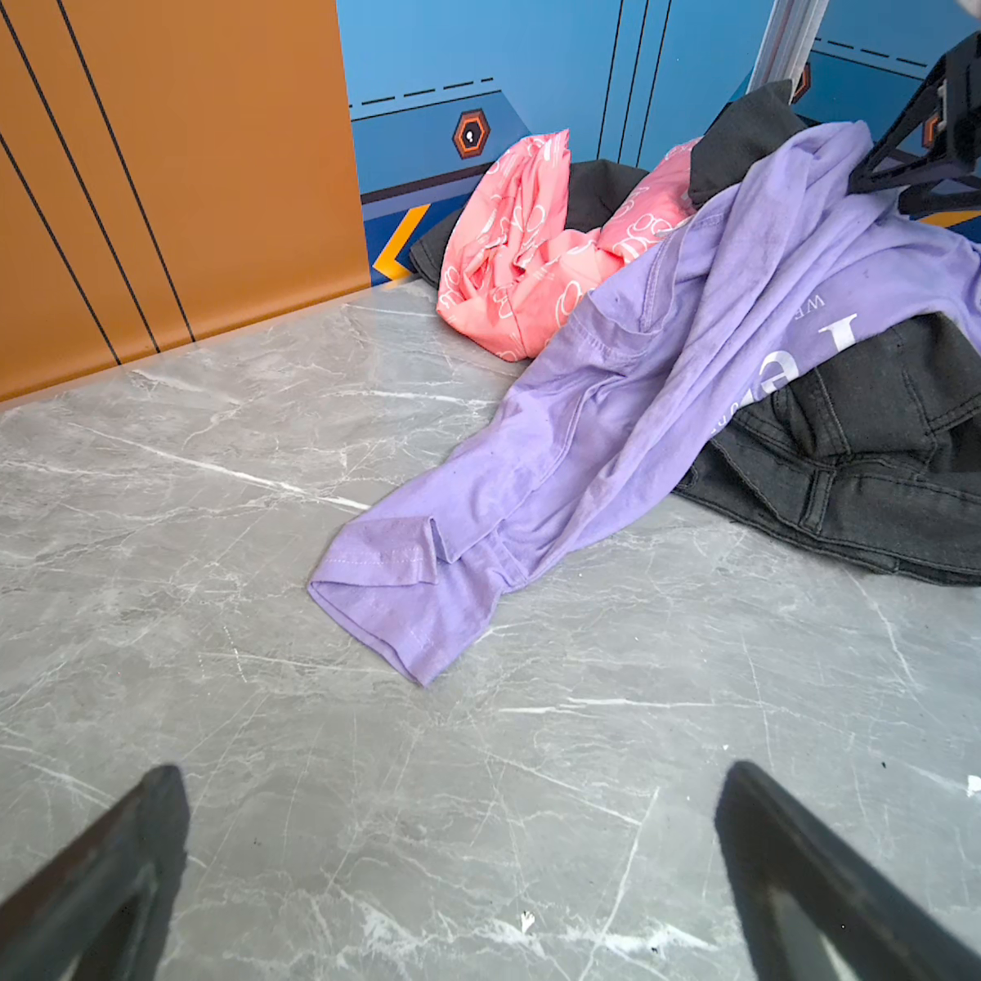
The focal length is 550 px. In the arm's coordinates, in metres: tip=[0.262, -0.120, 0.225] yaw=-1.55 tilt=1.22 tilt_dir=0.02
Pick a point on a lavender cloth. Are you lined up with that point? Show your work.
Lavender cloth: at (795, 267)
Spot straight below the gripper: (458, 944)
Gap right in the image ≈ 0.232 m
Gap up in the image ≈ 0.322 m
Image right, in the arm's axes = (cos(yaw), sin(yaw)) = (cos(-1.55), sin(-1.55)) = (0.021, -1.000)
Image up, in the arm's axes = (-sin(yaw), cos(yaw)) = (1.000, 0.021)
Move = gap right × image right + gap up × image up = 0.232 × (0.021, -1.000) + 0.322 × (1.000, 0.021) = (0.327, -0.225) m
Target = tip + move = (0.262, -0.120) + (0.327, -0.225) = (0.589, -0.345) m
Distance to move = √(0.327² + (-0.225)²) = 0.397 m
Lined up (within 0.02 m)? 0.397 ≥ 0.02, so no
